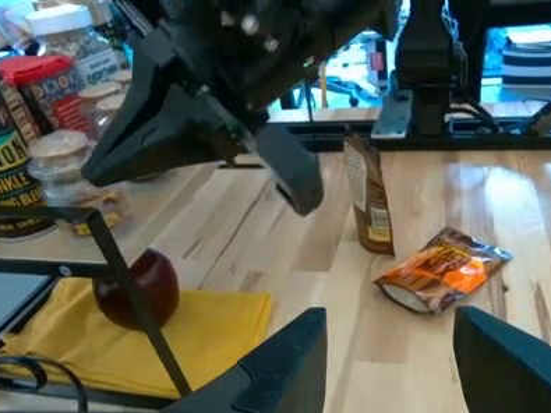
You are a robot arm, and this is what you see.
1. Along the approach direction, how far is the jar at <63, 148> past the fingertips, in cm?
15.8 cm more.
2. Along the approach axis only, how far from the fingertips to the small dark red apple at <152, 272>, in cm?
26.0 cm in the pointing direction.
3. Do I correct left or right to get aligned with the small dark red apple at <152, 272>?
Easy: left.
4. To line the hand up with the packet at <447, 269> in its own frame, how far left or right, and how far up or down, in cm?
To center the packet at <447, 269> on the tool axis, the gripper moves 8.8 cm to the right and 10.2 cm down.
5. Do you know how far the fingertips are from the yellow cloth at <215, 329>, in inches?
The fingertips are 12.7 in from the yellow cloth at <215, 329>.
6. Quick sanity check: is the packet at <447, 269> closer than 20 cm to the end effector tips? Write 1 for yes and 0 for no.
0
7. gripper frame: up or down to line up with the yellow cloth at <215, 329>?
For pointing at the yellow cloth at <215, 329>, the required vertical shift in the gripper's own frame is down.
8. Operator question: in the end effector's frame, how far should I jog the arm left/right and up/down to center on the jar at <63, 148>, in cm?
The in-plane displacement from the gripper axis to the jar at <63, 148> amounts to 16.6 cm to the left and 2.6 cm up.
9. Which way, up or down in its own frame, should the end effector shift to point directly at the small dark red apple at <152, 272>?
In the gripper's frame, pointing straight at the small dark red apple at <152, 272> requires the gripper to move down.
